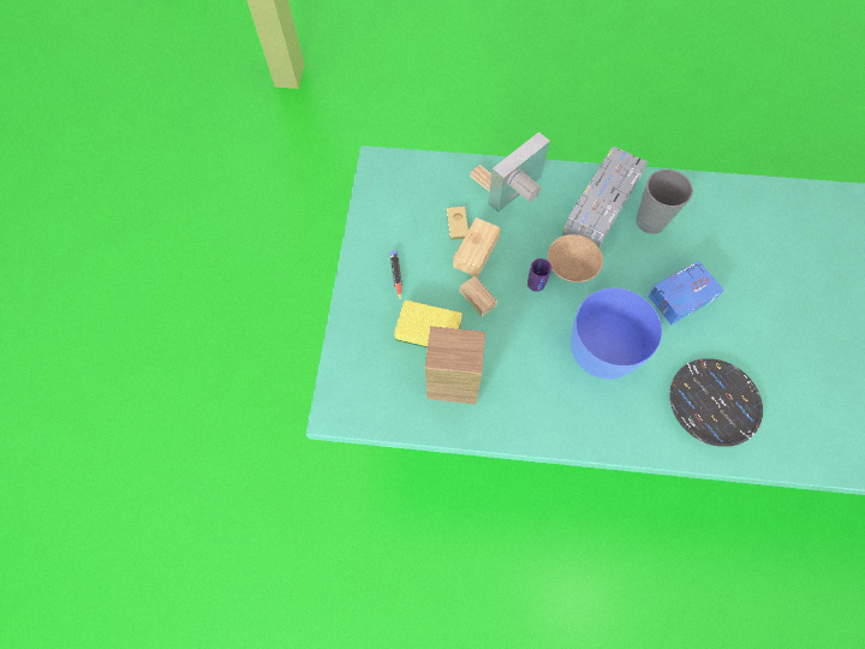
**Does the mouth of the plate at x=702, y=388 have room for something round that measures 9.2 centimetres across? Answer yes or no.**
yes

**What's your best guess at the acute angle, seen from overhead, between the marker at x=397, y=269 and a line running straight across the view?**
82 degrees

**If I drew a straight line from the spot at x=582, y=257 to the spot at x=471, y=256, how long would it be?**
19.7 centimetres

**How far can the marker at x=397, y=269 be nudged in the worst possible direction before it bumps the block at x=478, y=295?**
10.0 centimetres

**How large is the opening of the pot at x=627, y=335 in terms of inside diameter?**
12.9 centimetres

